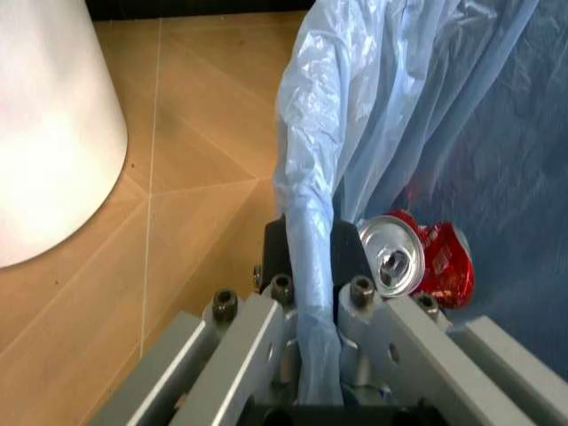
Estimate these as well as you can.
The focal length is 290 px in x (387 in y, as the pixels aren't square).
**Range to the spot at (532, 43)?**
The camera is 6.2 inches from the spot at (532, 43).

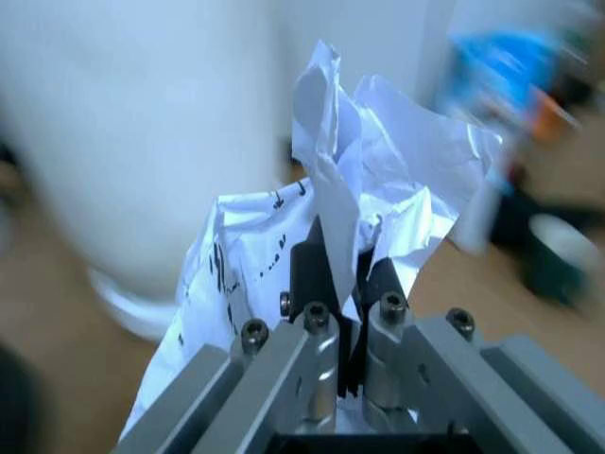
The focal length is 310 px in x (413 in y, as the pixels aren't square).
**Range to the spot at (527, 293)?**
The camera is 24.0 inches from the spot at (527, 293).

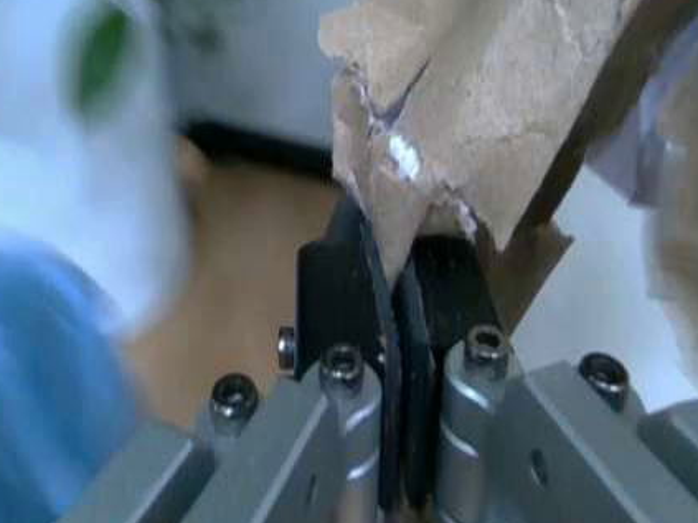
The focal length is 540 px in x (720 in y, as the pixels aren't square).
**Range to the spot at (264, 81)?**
The camera is 40.2 inches from the spot at (264, 81).

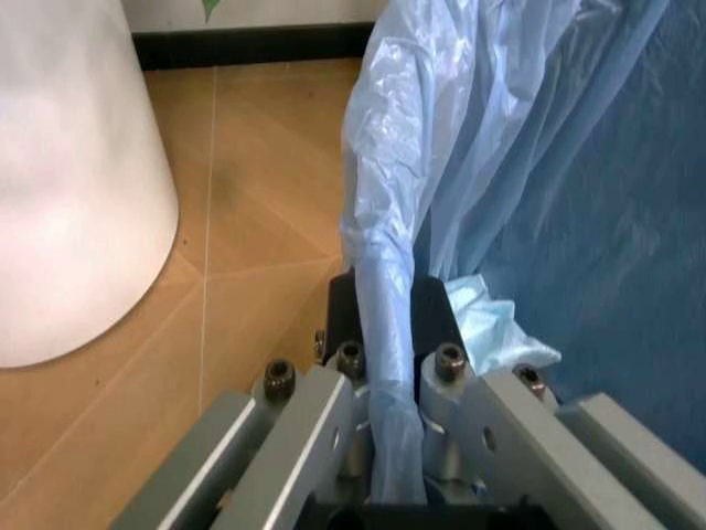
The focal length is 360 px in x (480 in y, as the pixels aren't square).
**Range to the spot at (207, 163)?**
The camera is 25.7 inches from the spot at (207, 163).

